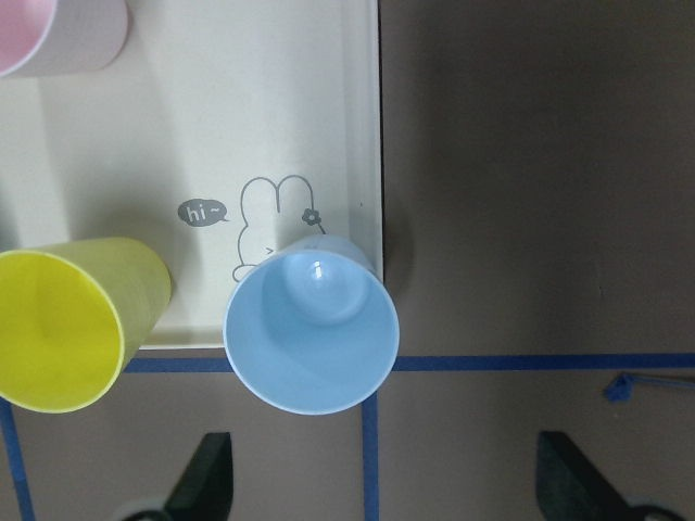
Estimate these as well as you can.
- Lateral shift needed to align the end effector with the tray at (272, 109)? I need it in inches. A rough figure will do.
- left 2 in
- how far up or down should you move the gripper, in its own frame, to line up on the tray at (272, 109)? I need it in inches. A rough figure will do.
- up 5 in
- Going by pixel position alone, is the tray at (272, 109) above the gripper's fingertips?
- yes
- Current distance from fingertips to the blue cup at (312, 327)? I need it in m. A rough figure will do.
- about 0.14 m
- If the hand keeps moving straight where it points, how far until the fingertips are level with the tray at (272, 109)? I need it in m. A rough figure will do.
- about 0.13 m
